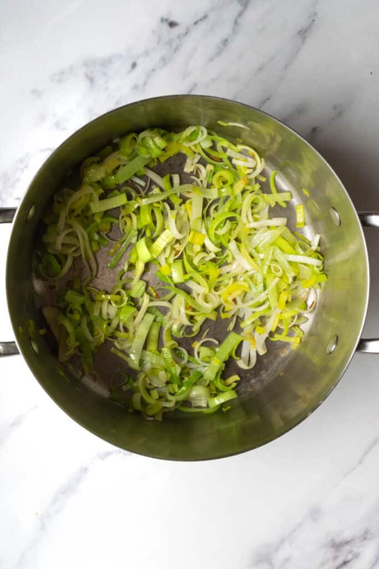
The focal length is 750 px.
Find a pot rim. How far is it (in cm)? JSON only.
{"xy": [144, 101], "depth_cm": 52.1}
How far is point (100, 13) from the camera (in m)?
0.57
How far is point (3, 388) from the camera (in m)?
0.58
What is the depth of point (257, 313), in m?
0.58
